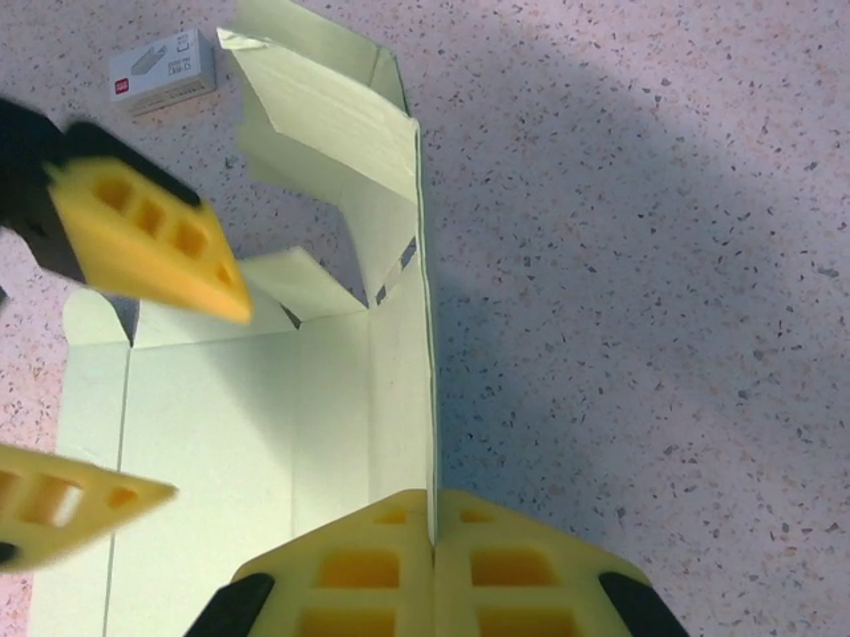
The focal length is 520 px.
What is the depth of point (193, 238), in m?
0.164
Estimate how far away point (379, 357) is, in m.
0.227
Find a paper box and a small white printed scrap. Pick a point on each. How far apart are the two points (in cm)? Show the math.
Paper box: pixel (239, 437), depth ≈ 24.0 cm
Small white printed scrap: pixel (164, 70), depth ≈ 28.1 cm
Offset across the image ≈ 19.9 cm
Depth offset = 28.1 - 24.0 = 4.1 cm
Straight-line distance = √(offset across the image² + depth offset²) = √(19.9² + 4.1²) = 20.3 cm
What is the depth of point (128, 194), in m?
0.153
